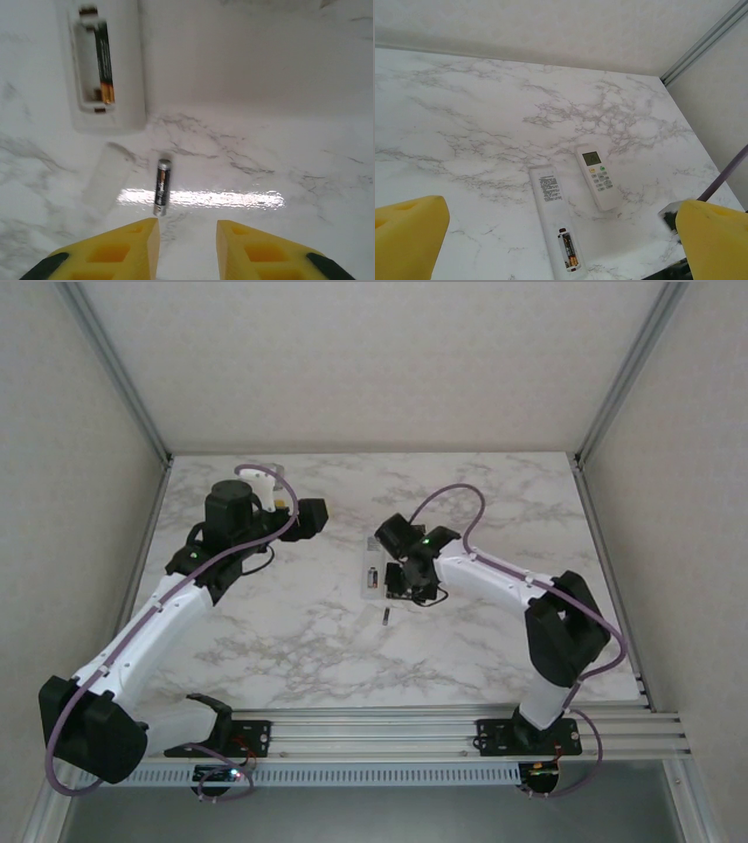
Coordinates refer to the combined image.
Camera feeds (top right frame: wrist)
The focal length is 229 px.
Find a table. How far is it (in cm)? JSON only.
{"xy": [462, 116], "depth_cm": 40.4}
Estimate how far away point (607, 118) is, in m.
0.57
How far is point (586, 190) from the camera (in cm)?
43.1
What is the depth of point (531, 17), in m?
0.47
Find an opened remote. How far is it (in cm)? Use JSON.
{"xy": [549, 201], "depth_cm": 36.8}
